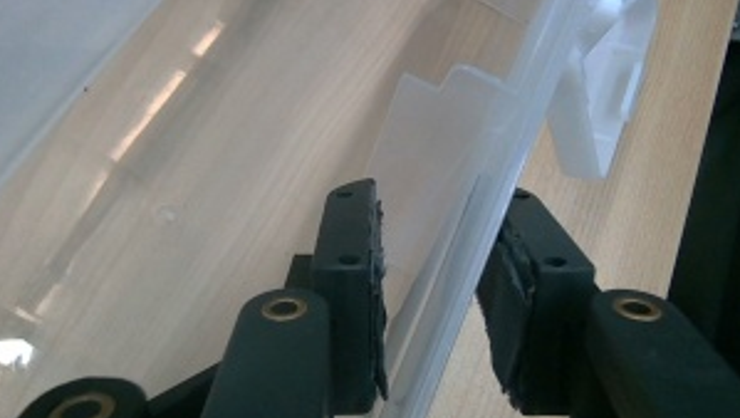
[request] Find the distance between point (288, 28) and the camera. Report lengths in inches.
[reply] 8.1
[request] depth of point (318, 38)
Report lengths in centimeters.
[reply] 20.7
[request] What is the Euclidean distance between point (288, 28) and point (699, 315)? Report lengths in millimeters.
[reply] 189
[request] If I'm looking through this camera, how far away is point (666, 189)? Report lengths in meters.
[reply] 0.210
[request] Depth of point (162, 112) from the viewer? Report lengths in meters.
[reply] 0.185
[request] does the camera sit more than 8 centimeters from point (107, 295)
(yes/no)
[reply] yes
